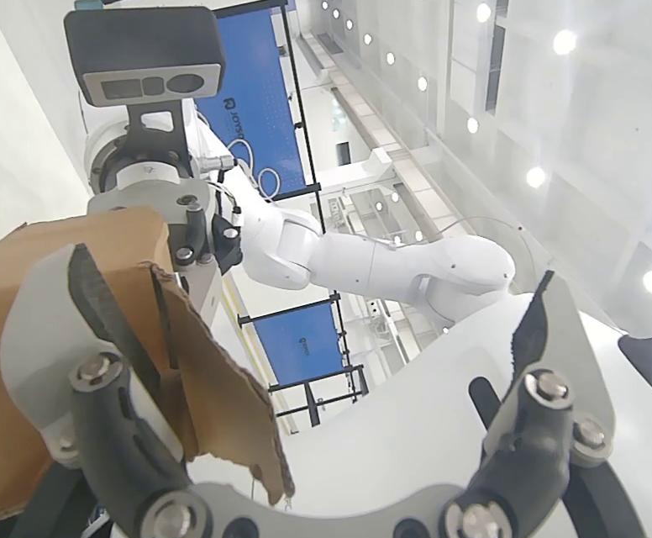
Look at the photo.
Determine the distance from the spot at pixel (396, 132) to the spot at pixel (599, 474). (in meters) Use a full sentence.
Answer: The distance separating the spot at pixel (396, 132) and the spot at pixel (599, 474) is roughly 7.4 m.
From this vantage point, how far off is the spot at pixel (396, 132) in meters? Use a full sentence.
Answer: The spot at pixel (396, 132) is at a depth of 7.0 m.
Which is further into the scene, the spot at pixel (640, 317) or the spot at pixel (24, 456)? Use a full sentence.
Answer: Looking at the spot at pixel (640, 317) and the spot at pixel (24, 456), the one further back is the spot at pixel (640, 317).
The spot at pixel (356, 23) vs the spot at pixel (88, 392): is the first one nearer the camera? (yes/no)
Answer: No.
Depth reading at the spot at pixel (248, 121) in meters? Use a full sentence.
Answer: From the viewpoint of this photo, the spot at pixel (248, 121) is 3.0 m away.
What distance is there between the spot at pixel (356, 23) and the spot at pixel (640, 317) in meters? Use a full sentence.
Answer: Measured point to point, the spot at pixel (356, 23) and the spot at pixel (640, 317) are 6.4 m apart.
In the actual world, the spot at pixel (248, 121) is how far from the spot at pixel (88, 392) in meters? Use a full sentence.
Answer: A straight line from the spot at pixel (248, 121) to the spot at pixel (88, 392) would be 3.2 m long.
